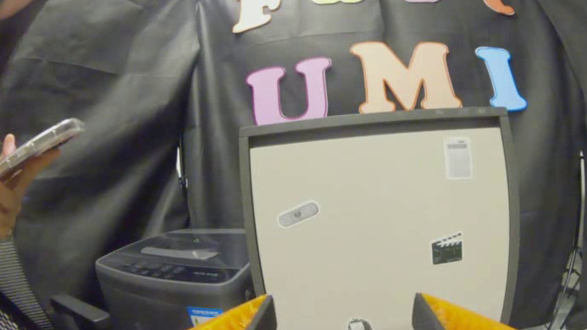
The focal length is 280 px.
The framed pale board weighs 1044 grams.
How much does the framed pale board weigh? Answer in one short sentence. The framed pale board weighs 1044 grams.
I want to know how far the spot at <456, 220> is from the camera. No need to be exact. 0.20 metres
Need to know if the spot at <424, 69> is further from the camera than the spot at <409, 242>. Yes or no? yes
Estimate the distance from the camera to the tall beige panel @ <384, 244>. No need to be exact. 0.21 metres
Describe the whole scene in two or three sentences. A pale board with a dark frame stands in front of a black fabric backdrop that has large colorful letters on it. A dark boxy appliance sits to the left of the board, and a hand holding a phone-like device comes in from the left edge. The orange-yellow tips of a gripper show at the bottom.
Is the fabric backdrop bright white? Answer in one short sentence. No, the backdrop is black.
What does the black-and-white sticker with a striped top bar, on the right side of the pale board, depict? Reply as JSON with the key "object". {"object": "clapperboard"}
